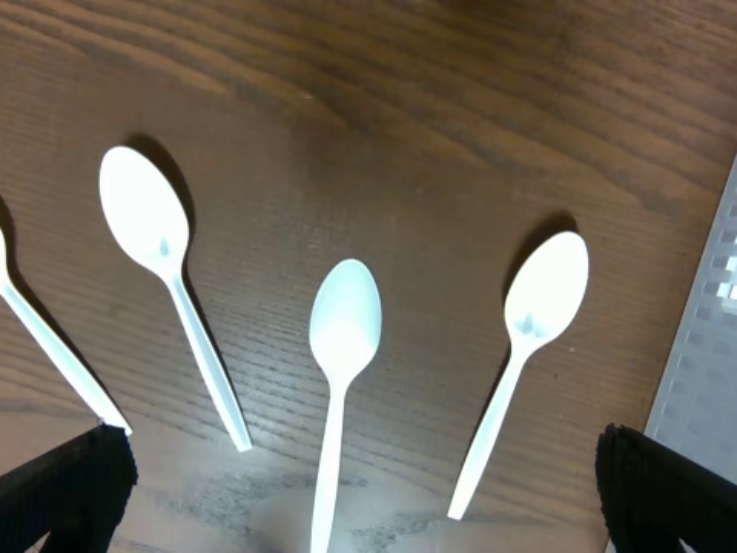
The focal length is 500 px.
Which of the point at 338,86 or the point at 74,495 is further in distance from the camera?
the point at 338,86

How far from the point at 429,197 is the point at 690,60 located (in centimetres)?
15.3

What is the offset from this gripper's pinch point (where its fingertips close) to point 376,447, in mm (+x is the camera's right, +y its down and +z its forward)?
(7, 60, 179)

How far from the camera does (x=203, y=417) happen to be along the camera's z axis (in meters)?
0.27

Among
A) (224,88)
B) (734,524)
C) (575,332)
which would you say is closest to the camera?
(734,524)

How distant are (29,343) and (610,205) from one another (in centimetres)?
31.7

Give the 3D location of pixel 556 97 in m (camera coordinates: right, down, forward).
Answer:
(0.097, -0.092, 0.259)

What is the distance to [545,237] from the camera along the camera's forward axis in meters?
0.27

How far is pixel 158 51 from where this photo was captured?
0.25 metres

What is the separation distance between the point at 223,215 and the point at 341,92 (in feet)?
0.29

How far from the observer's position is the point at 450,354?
0.27m

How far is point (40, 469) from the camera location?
0.07 meters

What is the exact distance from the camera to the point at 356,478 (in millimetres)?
276

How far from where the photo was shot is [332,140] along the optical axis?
0.26m

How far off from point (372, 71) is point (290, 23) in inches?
1.85

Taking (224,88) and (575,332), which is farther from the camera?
(575,332)

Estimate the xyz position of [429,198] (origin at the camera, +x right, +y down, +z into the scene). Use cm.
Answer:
(3.1, -4.0, 26.1)

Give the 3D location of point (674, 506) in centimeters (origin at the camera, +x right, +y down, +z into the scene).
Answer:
(4.5, 3.4, 7.3)

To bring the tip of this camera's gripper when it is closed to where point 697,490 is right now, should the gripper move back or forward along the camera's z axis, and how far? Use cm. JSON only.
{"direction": "back", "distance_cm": 2.7}

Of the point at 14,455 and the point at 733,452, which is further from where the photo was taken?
the point at 14,455

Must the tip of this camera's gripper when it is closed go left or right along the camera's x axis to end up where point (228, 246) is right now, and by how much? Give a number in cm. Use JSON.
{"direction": "left", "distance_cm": 7.0}

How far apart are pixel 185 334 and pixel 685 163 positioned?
28.1 centimetres

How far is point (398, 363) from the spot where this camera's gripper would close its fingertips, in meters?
0.18

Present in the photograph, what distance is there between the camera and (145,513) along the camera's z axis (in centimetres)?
27.2

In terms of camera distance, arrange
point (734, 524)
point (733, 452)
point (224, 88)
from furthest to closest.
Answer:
point (224, 88) → point (733, 452) → point (734, 524)

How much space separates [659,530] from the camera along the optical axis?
8.0 cm

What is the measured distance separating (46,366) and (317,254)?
0.514 feet
